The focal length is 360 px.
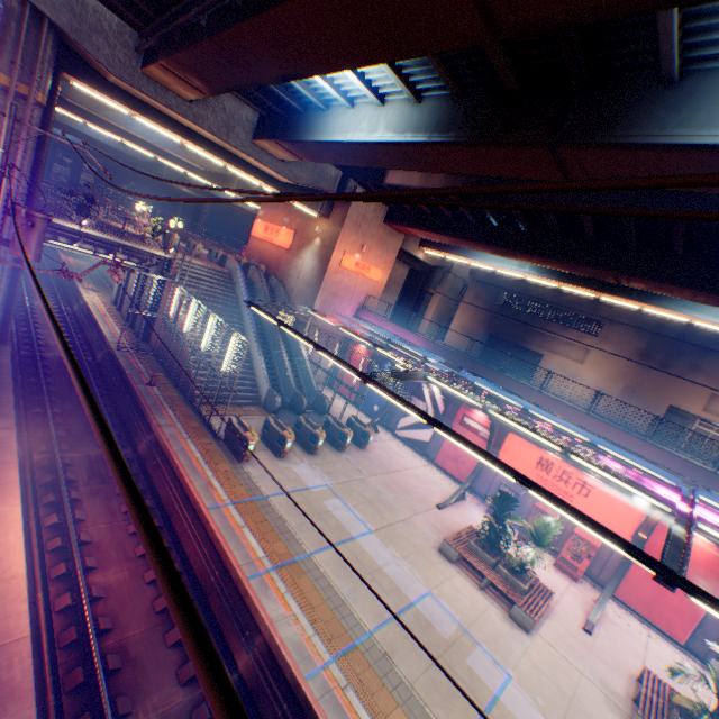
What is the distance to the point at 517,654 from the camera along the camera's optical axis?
11422 millimetres

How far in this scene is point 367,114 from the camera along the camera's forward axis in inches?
539

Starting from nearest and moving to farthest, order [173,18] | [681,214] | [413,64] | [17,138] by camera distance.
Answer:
1. [681,214]
2. [413,64]
3. [173,18]
4. [17,138]

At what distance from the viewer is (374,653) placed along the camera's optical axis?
9.66m

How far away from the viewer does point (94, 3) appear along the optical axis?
14000 mm

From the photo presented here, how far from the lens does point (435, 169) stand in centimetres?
1352

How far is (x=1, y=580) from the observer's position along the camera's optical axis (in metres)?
7.97

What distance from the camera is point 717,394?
29688mm

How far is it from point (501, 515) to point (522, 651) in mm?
4541

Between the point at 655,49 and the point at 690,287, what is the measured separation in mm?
11867

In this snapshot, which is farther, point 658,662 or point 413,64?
point 658,662

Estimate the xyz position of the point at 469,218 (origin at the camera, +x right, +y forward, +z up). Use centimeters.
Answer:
(682, 2238, 878)

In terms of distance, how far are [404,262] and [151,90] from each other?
22.7 m

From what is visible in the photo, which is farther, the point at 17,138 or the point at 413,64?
the point at 17,138

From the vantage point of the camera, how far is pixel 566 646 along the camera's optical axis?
41.2ft

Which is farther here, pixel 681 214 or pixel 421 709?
pixel 421 709

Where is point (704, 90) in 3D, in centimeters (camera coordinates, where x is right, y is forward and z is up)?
(690, 718, 538)

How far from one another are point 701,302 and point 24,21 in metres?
29.9

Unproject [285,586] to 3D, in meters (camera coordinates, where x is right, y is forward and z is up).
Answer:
(-2.16, 10.55, -6.68)

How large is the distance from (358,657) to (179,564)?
6081 millimetres

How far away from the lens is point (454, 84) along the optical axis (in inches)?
409

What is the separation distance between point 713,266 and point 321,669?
20.4 meters

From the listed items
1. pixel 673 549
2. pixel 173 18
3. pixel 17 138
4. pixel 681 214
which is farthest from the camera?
pixel 17 138
